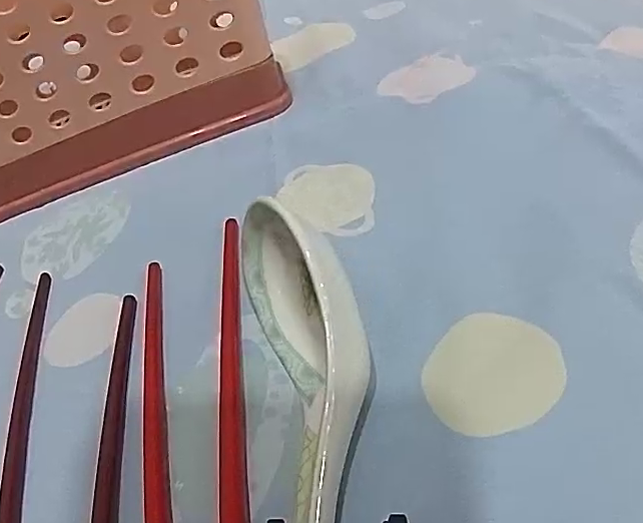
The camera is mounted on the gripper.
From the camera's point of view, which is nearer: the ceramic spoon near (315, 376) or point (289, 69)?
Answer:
the ceramic spoon near (315, 376)
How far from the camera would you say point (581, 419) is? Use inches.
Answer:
approx. 5.0 in
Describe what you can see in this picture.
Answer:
A ceramic spoon lies beside a row of red and dark chopsticks on a patterned light blue cloth, with part of a pink-brown plastic item with holes at the upper left.
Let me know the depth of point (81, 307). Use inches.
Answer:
approx. 7.8 in
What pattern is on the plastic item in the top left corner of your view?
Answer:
Rows of round holes
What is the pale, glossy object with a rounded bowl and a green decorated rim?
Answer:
It is a ceramic spoon.
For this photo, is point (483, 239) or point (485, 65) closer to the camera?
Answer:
point (483, 239)
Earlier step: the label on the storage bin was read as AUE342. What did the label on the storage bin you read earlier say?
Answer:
The storage bin's label said AUE342.
